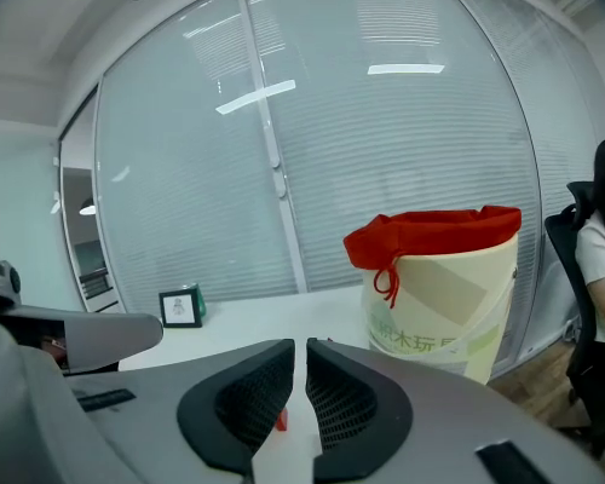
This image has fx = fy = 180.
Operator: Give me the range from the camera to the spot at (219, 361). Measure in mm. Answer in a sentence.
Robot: The camera is separated from the spot at (219, 361) by 72 mm.
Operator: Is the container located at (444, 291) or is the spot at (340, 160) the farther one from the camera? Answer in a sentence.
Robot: In terms of distance to the camera, between the container located at (444, 291) and the spot at (340, 160) the larger belongs to the spot at (340, 160).
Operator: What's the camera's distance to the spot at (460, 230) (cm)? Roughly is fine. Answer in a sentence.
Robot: The spot at (460, 230) appears at a camera distance of 11 cm.
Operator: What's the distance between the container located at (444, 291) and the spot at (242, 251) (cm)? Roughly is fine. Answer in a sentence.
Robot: The segment joining the container located at (444, 291) and the spot at (242, 251) has a length of 57 cm.
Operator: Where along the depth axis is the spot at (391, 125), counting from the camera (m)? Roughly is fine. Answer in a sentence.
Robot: The distance from the camera to the spot at (391, 125) is 0.46 m.
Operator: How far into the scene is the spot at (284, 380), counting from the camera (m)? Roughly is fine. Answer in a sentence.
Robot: Measured from the camera, the spot at (284, 380) is 0.09 m away.
